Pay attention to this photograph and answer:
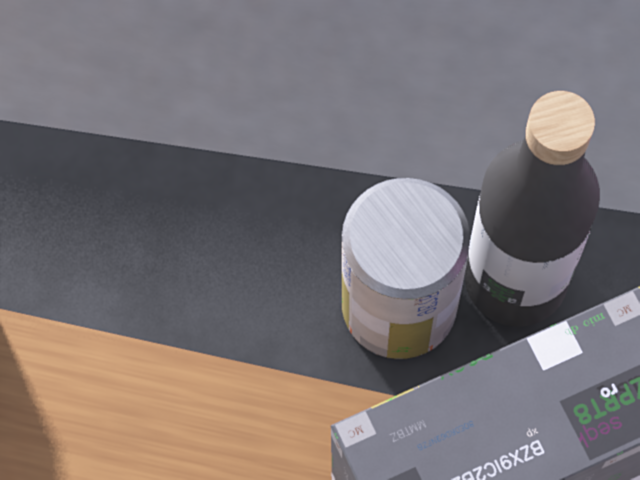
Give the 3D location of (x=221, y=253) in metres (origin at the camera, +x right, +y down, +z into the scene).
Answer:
(-0.057, 0.008, 1.070)

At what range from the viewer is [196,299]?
1.061 m

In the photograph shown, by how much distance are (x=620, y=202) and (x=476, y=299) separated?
666 mm

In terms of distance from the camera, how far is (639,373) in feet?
2.682

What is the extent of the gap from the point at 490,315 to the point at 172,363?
0.184m

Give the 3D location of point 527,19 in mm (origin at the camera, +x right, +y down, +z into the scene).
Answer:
(154, -164, 1368)

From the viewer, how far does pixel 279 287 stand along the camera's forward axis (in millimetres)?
1063

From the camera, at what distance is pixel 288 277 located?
1.065m

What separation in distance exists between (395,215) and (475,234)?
0.187 feet

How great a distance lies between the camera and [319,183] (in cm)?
108.4

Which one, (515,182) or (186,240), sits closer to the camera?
(515,182)

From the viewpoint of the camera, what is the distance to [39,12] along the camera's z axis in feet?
4.904

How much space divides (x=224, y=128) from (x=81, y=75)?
0.470ft

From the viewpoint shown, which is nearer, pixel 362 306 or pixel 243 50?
pixel 362 306

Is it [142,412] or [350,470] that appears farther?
[142,412]

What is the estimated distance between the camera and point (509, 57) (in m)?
1.433

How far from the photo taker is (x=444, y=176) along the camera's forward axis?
5.549ft
